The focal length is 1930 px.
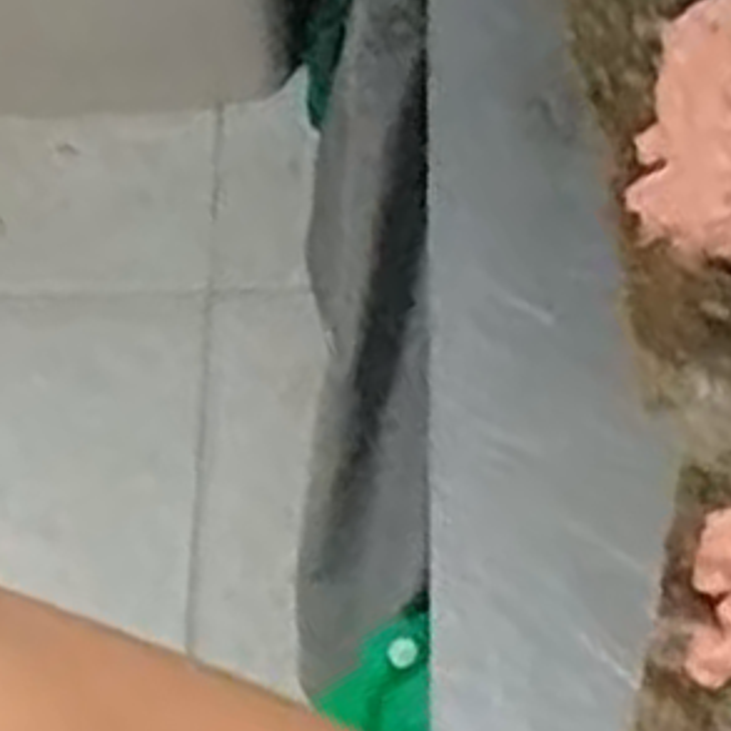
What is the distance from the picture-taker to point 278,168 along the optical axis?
1.703 m

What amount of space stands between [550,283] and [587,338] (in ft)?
0.071

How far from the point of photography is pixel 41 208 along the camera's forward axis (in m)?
1.761

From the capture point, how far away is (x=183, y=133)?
5.627 feet

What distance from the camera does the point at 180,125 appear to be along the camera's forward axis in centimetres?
172.0

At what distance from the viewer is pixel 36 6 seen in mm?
1844

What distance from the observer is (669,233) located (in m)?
0.601

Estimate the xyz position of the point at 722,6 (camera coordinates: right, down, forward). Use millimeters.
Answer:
(111, -111, 621)

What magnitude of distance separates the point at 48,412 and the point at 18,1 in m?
0.519

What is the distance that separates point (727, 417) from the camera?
0.571m

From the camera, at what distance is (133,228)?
1.726m

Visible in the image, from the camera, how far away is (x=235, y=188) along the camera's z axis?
170.8cm

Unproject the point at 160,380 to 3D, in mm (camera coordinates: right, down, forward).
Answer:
(-159, 12, 1502)

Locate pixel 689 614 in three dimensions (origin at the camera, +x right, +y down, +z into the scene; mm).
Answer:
(90, 69, 536)
